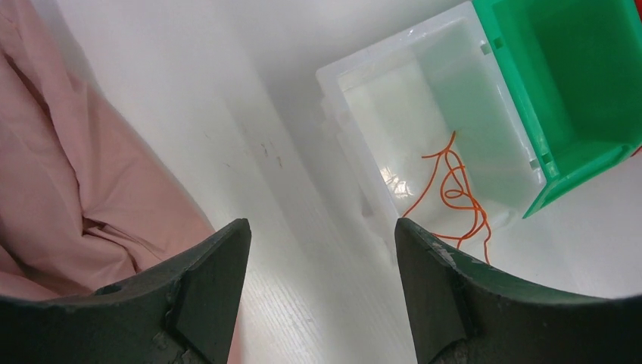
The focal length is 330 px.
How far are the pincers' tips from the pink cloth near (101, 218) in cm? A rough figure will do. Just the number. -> 18
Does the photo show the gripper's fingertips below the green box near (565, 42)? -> yes
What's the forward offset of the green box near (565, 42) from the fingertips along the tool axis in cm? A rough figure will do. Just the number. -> 21
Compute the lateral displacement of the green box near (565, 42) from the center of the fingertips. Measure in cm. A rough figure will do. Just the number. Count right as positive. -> 23
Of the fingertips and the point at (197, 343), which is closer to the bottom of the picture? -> the point at (197, 343)
